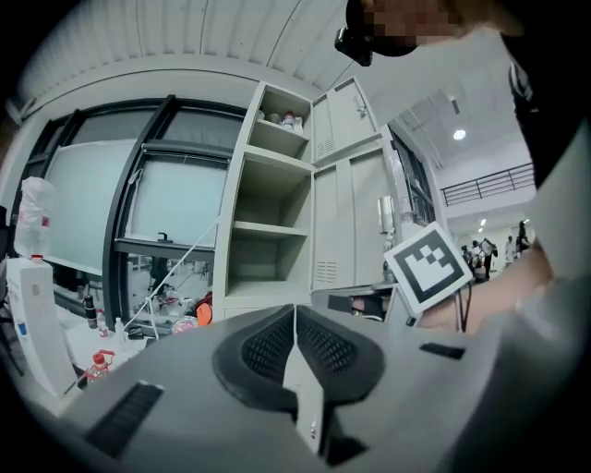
(1) What's the distance to the point at (403, 275) from the camera position?
Solution: 10.8 cm
(2) how about the door near (355, 217), is it farther than 28 cm from the camera
Answer yes or no. Don't guess: give missing if it isn't shown.
Solution: Yes
(3) Give the pixel coordinates of the open locker. Don't guess: give missing if it isn't shown.
Solution: (269, 260)
(4) Tell me whether the point at (171, 244) is closer to the camera than the point at (222, 280). Answer yes or no.
Solution: No
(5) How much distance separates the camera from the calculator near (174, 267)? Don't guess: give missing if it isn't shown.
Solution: missing
